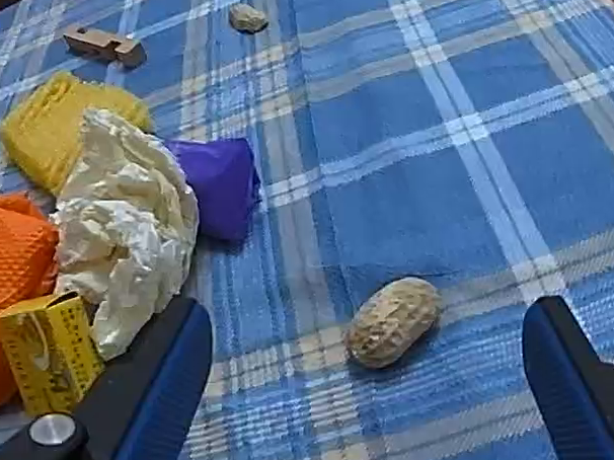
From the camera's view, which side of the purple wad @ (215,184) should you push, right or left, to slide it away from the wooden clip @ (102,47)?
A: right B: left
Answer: B
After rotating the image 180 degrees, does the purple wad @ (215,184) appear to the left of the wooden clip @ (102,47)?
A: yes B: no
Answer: A
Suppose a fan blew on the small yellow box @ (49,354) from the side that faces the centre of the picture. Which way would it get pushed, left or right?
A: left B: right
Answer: A
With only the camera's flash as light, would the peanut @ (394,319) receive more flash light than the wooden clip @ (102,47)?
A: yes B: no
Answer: A
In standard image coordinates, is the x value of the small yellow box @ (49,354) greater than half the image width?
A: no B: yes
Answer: A
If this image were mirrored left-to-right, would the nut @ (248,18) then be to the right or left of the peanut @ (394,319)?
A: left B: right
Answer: B
